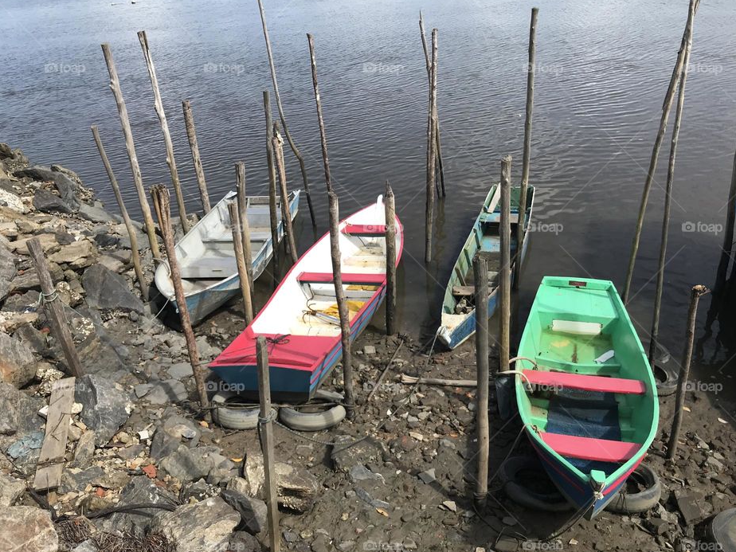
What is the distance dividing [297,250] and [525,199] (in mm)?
7947

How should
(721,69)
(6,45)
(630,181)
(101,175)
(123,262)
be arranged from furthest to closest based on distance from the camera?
(6,45) → (721,69) → (101,175) → (630,181) → (123,262)

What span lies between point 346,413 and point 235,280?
16.1 feet

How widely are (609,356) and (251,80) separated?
29205 mm

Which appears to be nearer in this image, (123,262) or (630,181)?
(123,262)

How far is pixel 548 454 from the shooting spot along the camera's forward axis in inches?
323

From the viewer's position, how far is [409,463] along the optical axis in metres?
9.69

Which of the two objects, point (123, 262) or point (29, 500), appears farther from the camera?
point (123, 262)

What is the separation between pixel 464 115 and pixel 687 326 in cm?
1993

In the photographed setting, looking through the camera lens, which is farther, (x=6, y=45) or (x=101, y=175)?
(x=6, y=45)

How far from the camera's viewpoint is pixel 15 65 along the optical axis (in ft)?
141

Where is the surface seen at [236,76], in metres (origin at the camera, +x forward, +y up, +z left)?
(35.51, 12.43, 8.23)

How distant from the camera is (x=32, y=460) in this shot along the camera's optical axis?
830 centimetres

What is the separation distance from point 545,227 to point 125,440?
45.7 feet

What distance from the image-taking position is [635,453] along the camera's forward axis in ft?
27.1

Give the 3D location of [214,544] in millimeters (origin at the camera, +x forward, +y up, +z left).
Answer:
(7174, -3387, 1935)

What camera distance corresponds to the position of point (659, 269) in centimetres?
1173

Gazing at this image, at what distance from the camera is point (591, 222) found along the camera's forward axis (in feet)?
60.2

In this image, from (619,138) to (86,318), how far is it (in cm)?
2105

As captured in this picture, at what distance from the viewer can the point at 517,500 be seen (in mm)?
8771

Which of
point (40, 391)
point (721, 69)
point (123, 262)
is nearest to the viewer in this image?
point (40, 391)

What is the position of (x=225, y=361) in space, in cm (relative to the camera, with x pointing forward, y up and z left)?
(1051, -158, 263)

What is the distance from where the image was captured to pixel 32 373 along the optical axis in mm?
9702
